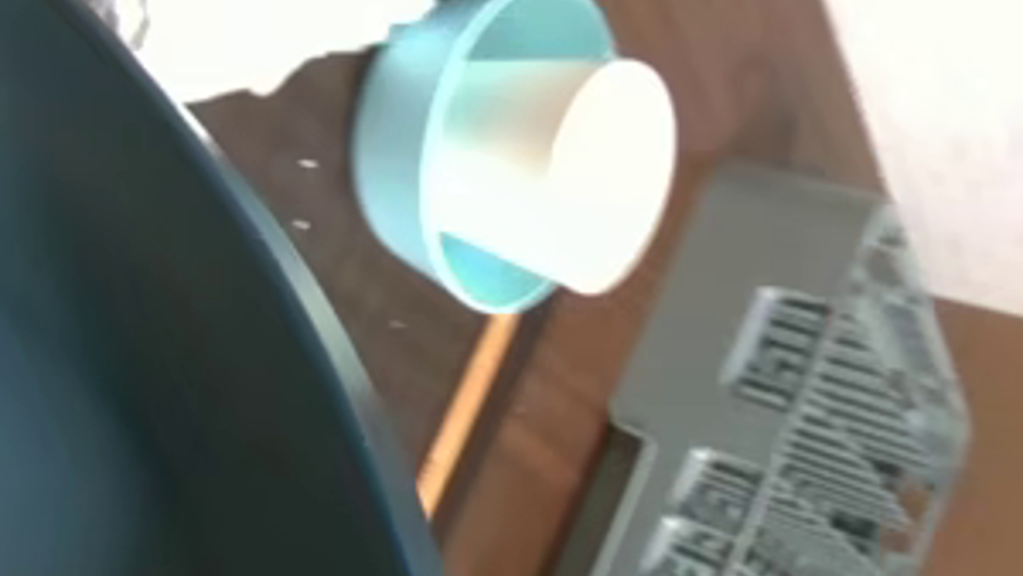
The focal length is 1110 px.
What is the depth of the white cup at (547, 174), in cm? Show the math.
Physical span ≈ 7.0 cm
Endpoints: (509, 262), (598, 62)
Span in pixels = √((598 − 509)² + (262 − 62)²) = 219 px
Depth = focal length × physical span / span in pixels = 1110 × 7.0 / 219 = 35.5 cm
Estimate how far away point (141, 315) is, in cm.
12.0
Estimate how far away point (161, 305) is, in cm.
11.7
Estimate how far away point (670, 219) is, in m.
0.619
